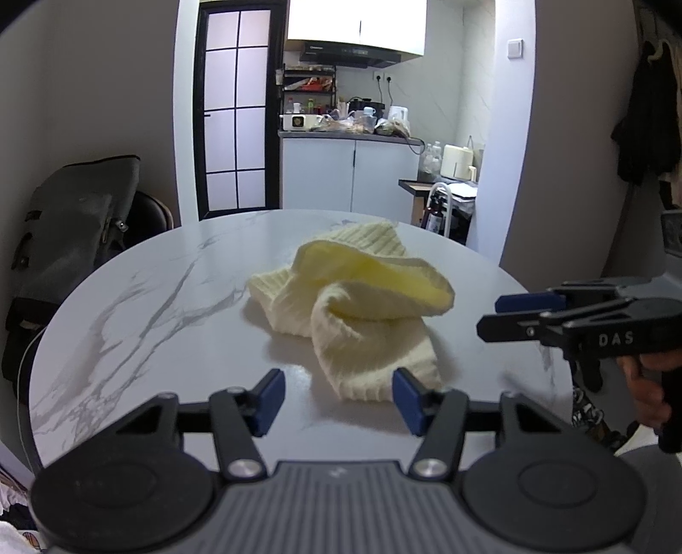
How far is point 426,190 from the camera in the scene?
4.866 feet

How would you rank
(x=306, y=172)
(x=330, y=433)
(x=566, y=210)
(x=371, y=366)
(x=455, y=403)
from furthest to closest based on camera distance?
1. (x=306, y=172)
2. (x=566, y=210)
3. (x=371, y=366)
4. (x=330, y=433)
5. (x=455, y=403)

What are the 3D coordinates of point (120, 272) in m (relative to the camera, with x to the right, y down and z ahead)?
(-0.276, -0.035, 0.330)

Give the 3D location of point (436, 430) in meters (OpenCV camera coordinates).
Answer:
(0.026, 0.034, 0.075)

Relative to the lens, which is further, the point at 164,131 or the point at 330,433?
the point at 164,131

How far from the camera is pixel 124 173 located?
0.592 metres

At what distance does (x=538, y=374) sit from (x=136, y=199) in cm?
88.4

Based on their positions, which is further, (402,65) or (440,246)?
(402,65)

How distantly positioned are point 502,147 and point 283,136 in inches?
52.16

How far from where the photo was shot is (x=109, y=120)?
0.587 metres

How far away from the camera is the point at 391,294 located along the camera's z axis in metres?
0.236

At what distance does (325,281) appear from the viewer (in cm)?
24.4

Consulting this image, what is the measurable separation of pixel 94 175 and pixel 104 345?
0.632 metres

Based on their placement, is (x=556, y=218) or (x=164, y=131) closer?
(x=164, y=131)

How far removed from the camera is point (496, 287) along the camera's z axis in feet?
1.149

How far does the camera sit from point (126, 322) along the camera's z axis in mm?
249

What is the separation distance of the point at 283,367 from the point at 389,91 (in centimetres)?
261.9

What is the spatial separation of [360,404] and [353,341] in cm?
4.2

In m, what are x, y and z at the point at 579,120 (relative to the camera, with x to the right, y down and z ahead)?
(0.977, -0.726, 0.824)

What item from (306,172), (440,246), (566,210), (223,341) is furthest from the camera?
(306,172)

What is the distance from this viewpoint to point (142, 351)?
22.0cm

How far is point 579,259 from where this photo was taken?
3.903 ft

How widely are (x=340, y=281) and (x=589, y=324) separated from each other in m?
0.168
